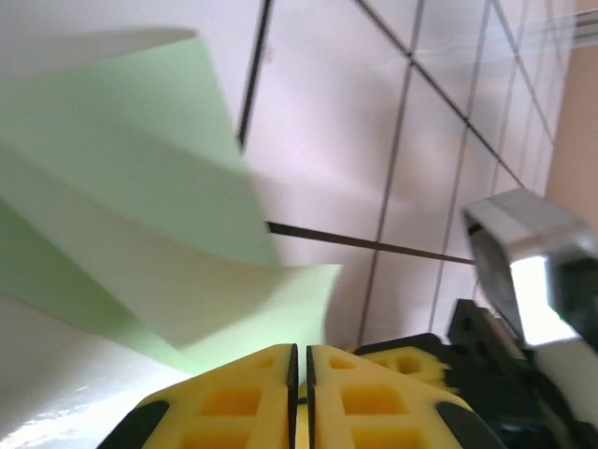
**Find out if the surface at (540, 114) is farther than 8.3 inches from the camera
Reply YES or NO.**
YES

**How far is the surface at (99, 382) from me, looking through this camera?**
0.094 metres

